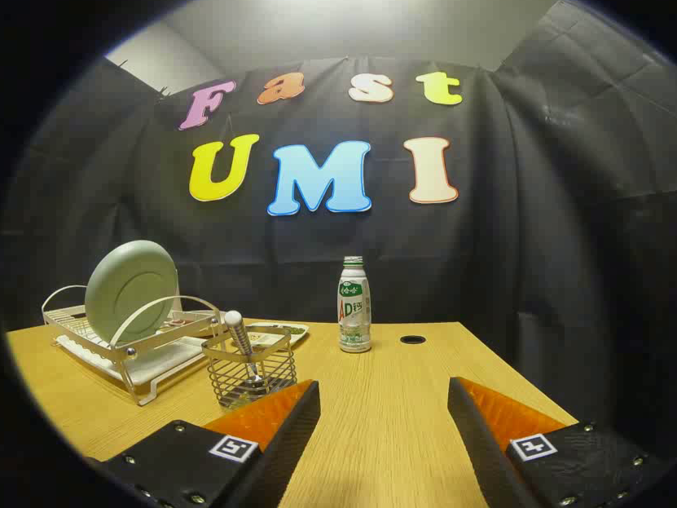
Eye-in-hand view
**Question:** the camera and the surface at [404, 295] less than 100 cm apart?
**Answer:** Yes.

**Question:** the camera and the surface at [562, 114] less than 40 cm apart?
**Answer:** No.

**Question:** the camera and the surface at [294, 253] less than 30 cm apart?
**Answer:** No.

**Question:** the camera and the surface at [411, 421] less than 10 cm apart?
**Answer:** No.

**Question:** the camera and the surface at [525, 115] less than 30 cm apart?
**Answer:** No.

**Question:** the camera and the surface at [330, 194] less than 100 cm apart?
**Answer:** Yes.

